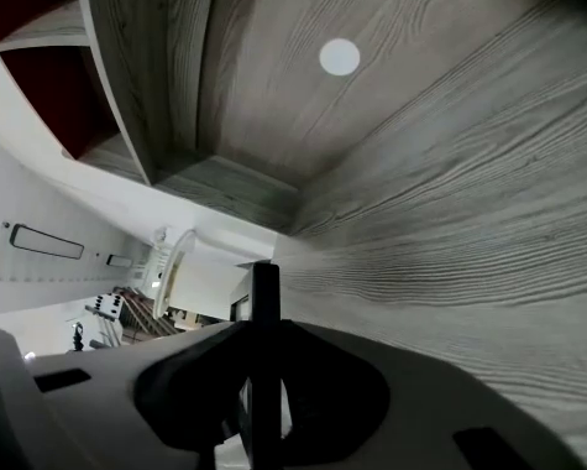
Operator: Estimate how far from the lens the spot at pixel [309, 314] is. I need it in mm. Roughly is fine. Reply in plain English.
Robot: 285 millimeters, roughly.
Operator: From this vantage point, how far off is the spot at pixel [297, 73] in mm? Roughly is fine. Reply in plain English.
Robot: The spot at pixel [297, 73] sits about 208 millimeters away.
Operator: Find the real distance, not the image one, between the spot at pixel [298, 110] and the spot at pixel [336, 179]. I need it in mm. Roughly is fine. Reply in plain English.
Robot: It's about 146 millimeters.
Operator: I want to know how far the spot at pixel [298, 110] is from the camera. I need it in mm. Roughly is fine. Reply in plain English.
Robot: Roughly 267 millimeters.
Operator: If I'm looking through this camera, how far away is the spot at pixel [204, 121] in mm? Roughly is fine. Reply in plain English.
Robot: Close to 297 millimeters.
Operator: How far back from the lens is the spot at pixel [142, 181] in mm? Roughly is fine. Reply in plain English.
Robot: About 302 millimeters.
